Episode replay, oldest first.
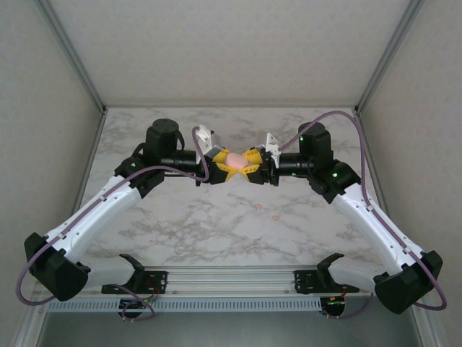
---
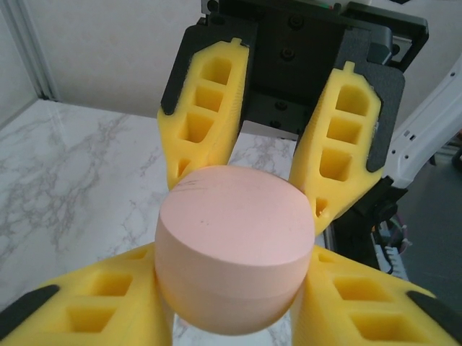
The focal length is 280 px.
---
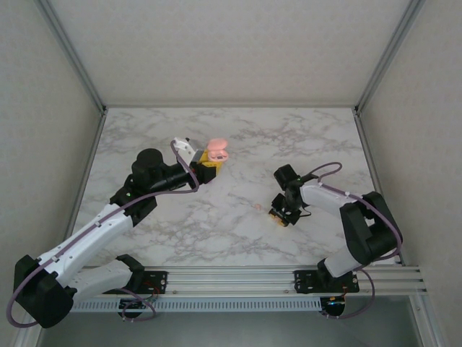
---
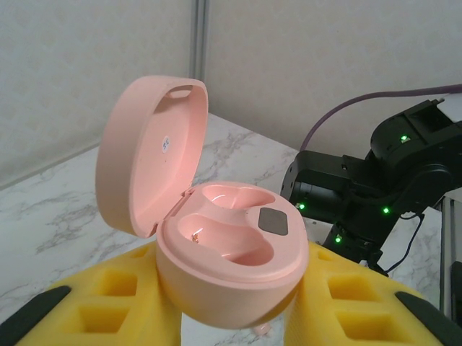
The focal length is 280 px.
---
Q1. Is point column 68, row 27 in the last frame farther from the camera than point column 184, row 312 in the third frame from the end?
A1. Yes.

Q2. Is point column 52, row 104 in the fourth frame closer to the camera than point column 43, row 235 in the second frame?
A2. No.

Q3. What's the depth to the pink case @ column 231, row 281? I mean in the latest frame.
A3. 6cm.

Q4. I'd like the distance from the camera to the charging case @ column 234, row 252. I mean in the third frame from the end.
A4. 6cm.

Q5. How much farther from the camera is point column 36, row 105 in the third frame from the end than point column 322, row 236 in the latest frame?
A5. 29cm.

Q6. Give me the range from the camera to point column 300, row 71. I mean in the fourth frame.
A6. 70cm.

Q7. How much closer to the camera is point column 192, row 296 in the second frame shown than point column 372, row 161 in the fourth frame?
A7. 25cm.

